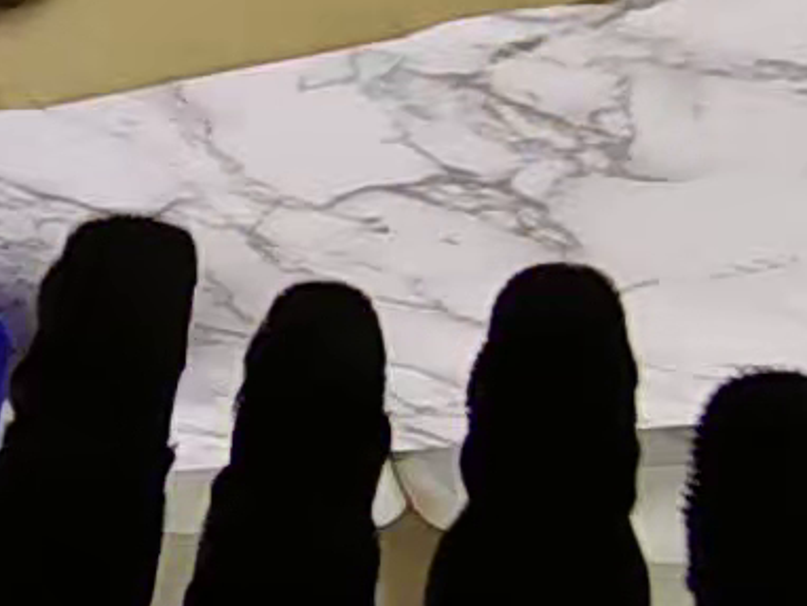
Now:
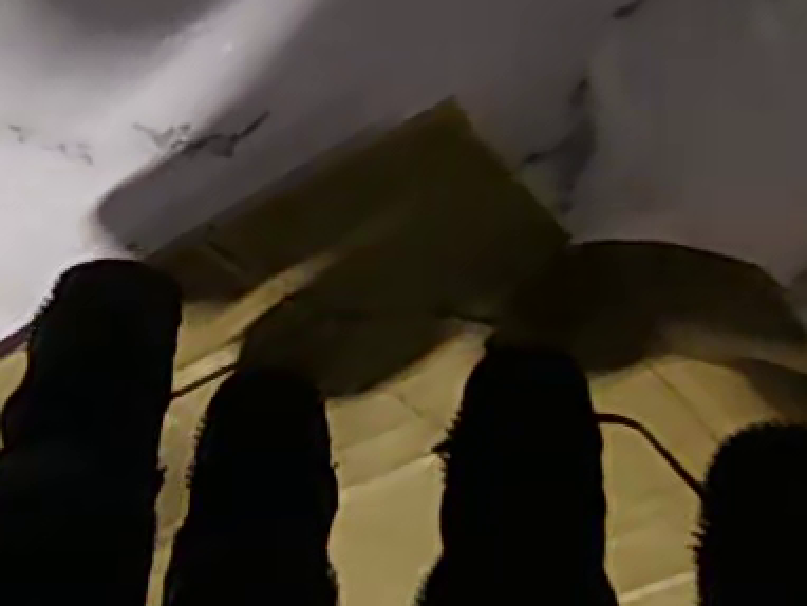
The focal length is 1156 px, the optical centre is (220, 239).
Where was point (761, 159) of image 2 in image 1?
out of view
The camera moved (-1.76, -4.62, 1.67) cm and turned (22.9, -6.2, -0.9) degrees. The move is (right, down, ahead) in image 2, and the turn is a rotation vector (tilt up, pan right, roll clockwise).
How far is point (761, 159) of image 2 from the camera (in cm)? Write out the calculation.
Same point in image 1: out of view, so can't triangulate
Depth by eye ≈ 13.4 cm
